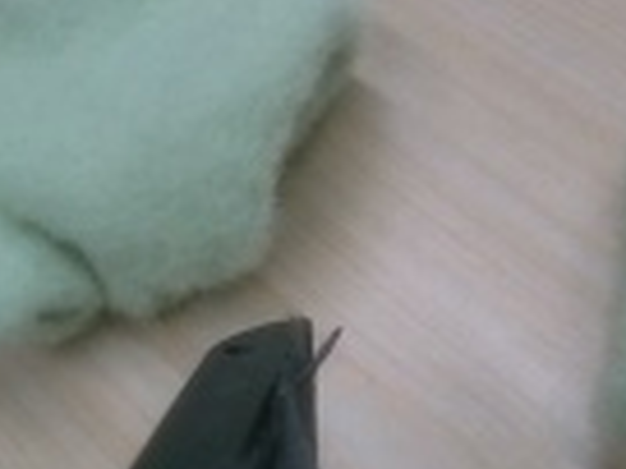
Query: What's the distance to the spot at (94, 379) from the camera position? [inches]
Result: Depth: 6.7 inches.
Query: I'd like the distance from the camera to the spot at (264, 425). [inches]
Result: I'd estimate 3.2 inches.
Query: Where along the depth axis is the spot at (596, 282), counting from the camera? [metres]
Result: Around 0.159 metres.
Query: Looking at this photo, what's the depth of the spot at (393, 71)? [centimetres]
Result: 19.6 centimetres or so.
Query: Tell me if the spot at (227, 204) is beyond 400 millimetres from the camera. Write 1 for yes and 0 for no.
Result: 0
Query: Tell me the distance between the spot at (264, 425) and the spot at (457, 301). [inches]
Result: About 3.4 inches.
